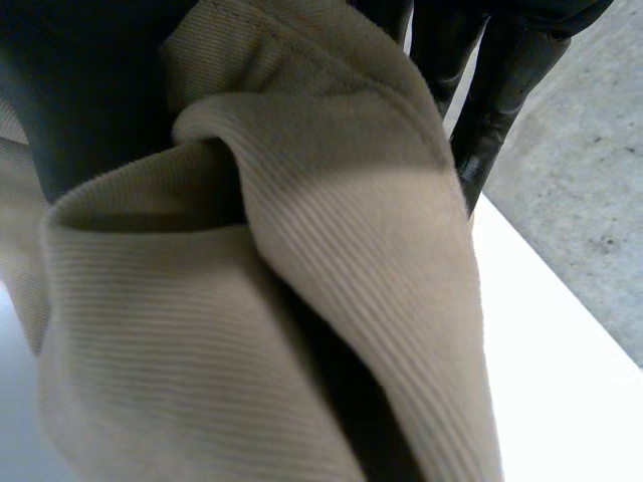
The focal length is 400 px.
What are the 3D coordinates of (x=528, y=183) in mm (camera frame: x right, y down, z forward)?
(304, -79, 568)

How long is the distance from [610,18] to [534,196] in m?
0.238

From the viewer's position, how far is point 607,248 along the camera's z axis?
1.682 ft

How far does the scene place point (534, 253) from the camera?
0.556m

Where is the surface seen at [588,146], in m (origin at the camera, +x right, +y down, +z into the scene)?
(0.360, -0.122, 0.521)

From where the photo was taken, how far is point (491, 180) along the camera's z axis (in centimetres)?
60.2

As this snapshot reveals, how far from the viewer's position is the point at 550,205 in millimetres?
552

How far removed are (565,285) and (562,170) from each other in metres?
0.159

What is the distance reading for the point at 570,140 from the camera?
21.03 inches

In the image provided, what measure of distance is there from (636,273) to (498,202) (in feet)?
0.627

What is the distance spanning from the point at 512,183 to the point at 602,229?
129 mm

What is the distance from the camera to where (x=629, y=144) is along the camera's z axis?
0.495 metres

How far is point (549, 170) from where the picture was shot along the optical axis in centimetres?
55.2

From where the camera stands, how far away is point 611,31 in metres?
0.503

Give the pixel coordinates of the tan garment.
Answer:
(300, 300)
